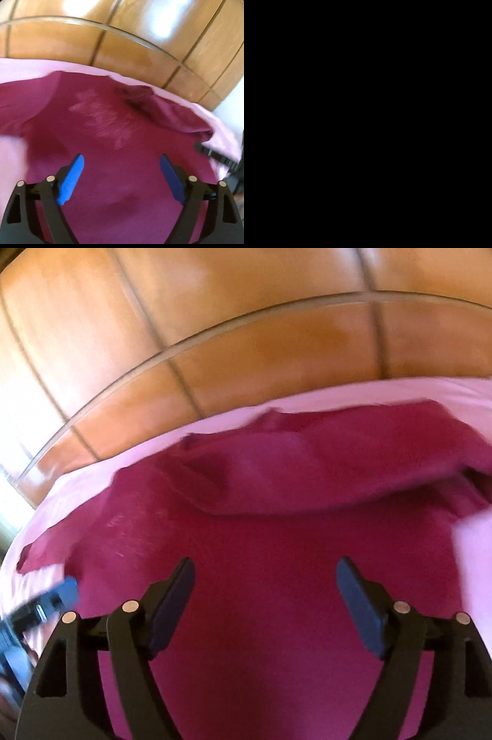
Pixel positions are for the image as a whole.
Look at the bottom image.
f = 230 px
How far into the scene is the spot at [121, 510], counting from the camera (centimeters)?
Estimated at 28.1 cm.
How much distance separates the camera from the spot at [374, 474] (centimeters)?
15.8 cm from the camera.
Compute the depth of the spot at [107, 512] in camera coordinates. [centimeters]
It's roughly 29.8 cm from the lens.
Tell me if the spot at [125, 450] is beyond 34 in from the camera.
no
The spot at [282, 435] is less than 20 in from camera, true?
yes
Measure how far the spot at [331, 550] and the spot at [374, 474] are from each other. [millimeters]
68 mm or so.
